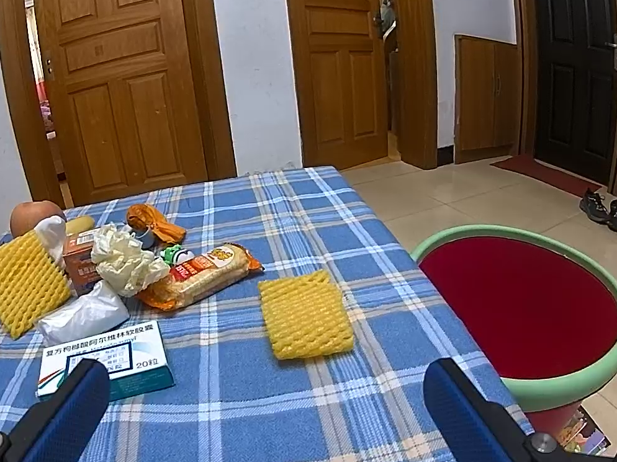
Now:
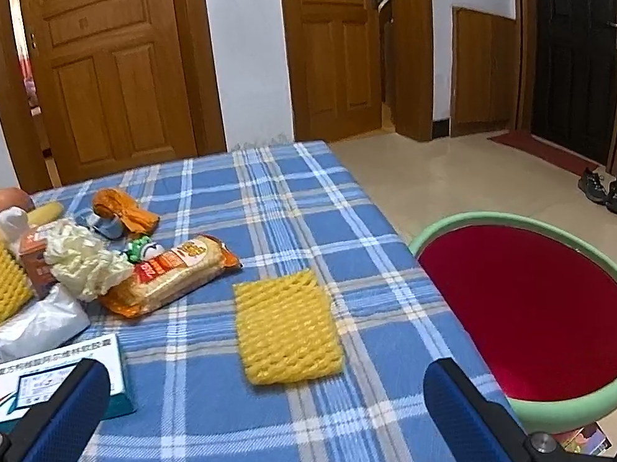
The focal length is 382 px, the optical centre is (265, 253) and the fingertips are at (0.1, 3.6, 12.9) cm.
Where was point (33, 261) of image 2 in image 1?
[75, 262]
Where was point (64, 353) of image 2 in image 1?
[110, 337]
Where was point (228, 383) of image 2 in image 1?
[256, 361]
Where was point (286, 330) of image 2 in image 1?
[305, 314]
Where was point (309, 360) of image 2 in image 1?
[325, 338]
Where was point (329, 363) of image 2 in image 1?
[342, 341]
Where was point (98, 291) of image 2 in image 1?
[139, 286]
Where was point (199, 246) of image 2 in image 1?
[227, 252]
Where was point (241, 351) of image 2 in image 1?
[268, 332]
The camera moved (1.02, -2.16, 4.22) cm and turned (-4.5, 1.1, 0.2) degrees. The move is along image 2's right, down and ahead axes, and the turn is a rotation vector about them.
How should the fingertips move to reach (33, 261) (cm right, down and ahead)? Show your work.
In image 1: (75, 262)
Lens distortion: too large to triangulate
Estimated depth: about 26.1 cm
Right of the camera: about -18.3 cm
Down from the camera: about 0.6 cm
From the fingertips = (right, down, depth) - fingertips = (-18.3, 0.6, 26.1) - (0.1, 3.6, 12.9) = (-18.4, -3.0, 13.2) cm
Is that point where the fingertips would close? no
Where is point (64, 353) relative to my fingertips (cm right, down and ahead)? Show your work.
In image 1: (110, 337)
Lens distortion: too large to triangulate
Estimated depth: about 20.2 cm
Right of the camera: about -12.1 cm
Down from the camera: about 6.1 cm
From the fingertips = (right, down, depth) - fingertips = (-12.1, 6.1, 20.2) - (0.1, 3.6, 12.9) = (-12.2, 2.5, 7.3) cm
Is that point where the fingertips would close? no
